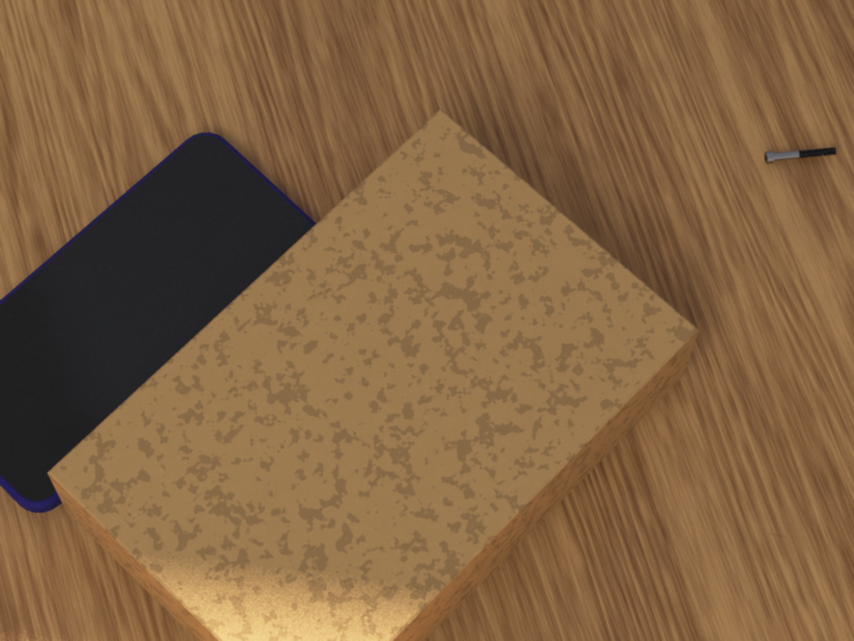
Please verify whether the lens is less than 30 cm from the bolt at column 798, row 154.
No.
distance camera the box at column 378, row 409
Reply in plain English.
68.9 cm, roughly.
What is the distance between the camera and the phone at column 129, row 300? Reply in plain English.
Maybe 74.3 cm.
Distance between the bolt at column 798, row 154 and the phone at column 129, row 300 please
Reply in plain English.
Approximately 24.4 cm.
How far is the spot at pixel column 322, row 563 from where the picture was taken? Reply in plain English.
Approximately 67.0 cm.
